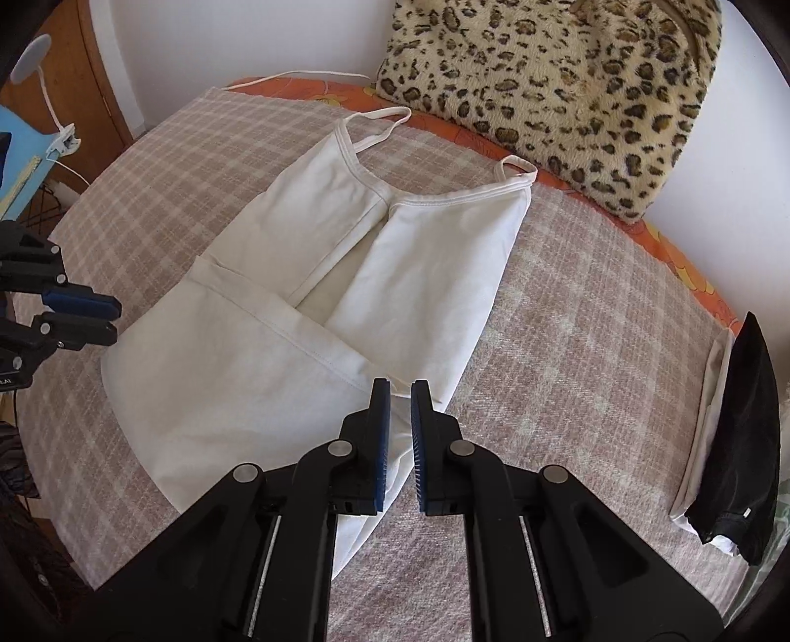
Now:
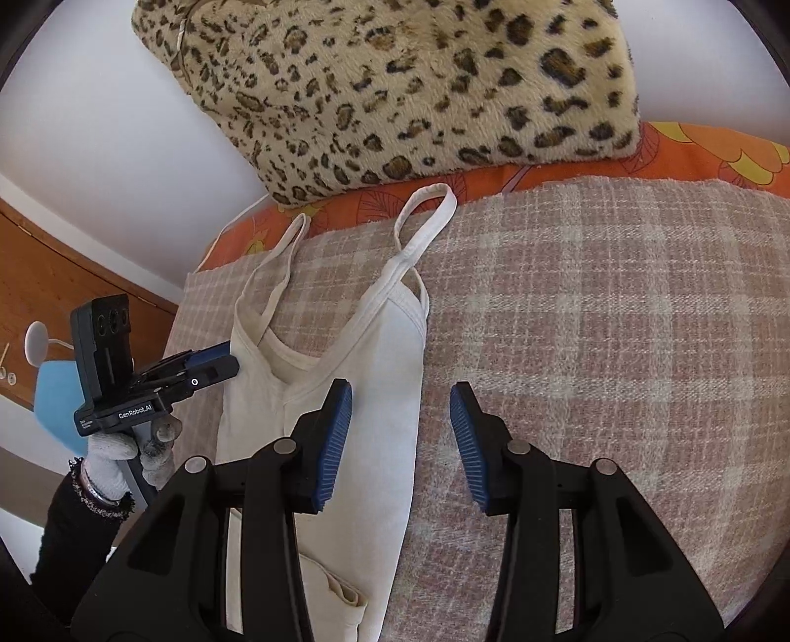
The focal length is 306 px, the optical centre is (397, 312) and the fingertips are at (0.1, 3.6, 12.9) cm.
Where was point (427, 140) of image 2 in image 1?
[540, 137]
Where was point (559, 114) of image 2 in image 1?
[614, 181]
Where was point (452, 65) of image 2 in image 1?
[588, 120]
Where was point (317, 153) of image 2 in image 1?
[460, 85]
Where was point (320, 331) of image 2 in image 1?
[415, 182]
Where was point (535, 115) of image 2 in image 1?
[604, 172]
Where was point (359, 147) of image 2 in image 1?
[495, 106]
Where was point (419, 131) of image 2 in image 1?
[540, 129]
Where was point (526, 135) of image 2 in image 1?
[592, 176]
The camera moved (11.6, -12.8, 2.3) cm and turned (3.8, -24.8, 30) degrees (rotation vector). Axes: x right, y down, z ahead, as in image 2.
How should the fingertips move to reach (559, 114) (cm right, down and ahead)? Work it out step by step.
In image 1: (614, 181)
Lens distortion: too large to triangulate
Depth ~ 12.6 cm
Right of the camera ~ 9.0 cm
Down from the camera ~ -11.0 cm
Offset = (right, down, depth) - fingertips = (9.0, -11.0, 12.6) - (0.1, 3.6, 12.9) = (8.9, -14.6, -0.3) cm
Between the fingers? no
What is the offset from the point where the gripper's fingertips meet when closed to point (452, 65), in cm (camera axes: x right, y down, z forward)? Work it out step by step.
In image 1: (588, 120)
Lens distortion: too large to triangulate
Depth ~ 13.2 cm
Right of the camera ~ 3.2 cm
Down from the camera ~ -14.3 cm
Offset = (right, down, depth) - fingertips = (3.2, -14.3, 13.2) - (0.1, 3.6, 12.9) = (3.1, -17.9, 0.3) cm
Between the fingers? no
